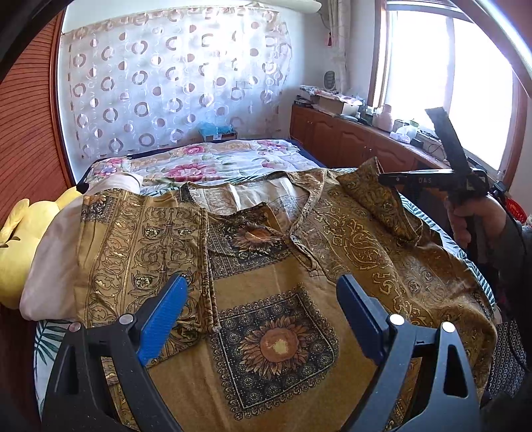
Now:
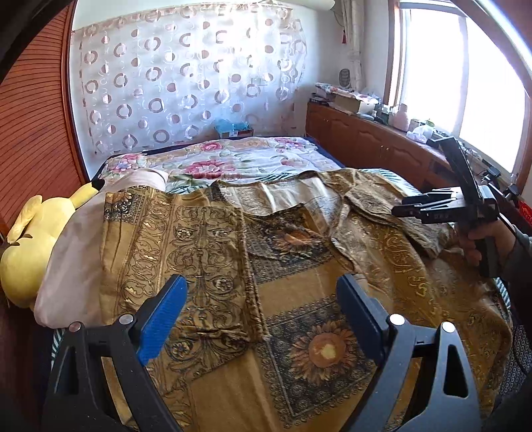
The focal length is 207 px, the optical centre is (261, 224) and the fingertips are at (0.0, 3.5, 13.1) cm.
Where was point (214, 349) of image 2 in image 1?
[170, 338]
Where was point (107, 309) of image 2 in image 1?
[80, 300]
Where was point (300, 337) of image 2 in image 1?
[252, 331]
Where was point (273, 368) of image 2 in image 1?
[223, 359]
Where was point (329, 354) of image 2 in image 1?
[281, 349]
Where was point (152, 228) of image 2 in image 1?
[123, 228]
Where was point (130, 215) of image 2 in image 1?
[104, 216]
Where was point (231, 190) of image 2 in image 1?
[200, 191]
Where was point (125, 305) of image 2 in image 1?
[95, 296]
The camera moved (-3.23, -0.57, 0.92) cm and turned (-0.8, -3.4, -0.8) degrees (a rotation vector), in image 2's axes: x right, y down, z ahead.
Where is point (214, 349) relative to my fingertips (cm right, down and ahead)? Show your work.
Match in image 1: (170, 338)
Lens distortion: too large to triangulate
Depth by eye: about 14.0 cm
Right of the camera: about -3.7 cm
Down from the camera: about 9.9 cm
From the fingertips = (right, down, depth) - fingertips = (-3.7, 9.9, 14.0) - (0.0, 3.5, 13.1) = (-3.7, 6.4, 0.9) cm
Between the fingers? no
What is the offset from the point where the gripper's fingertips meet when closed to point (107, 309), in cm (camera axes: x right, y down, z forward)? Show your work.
Match in image 1: (80, 300)
Lens distortion: too large to triangulate
Depth by eye: about 13.1 cm
Right of the camera: about -13.3 cm
Down from the camera: about 7.3 cm
From the fingertips = (right, down, depth) - fingertips = (-13.3, 7.3, 13.1) - (0.0, 3.5, 13.1) = (-13.3, 3.8, 0.0) cm
Between the fingers? no
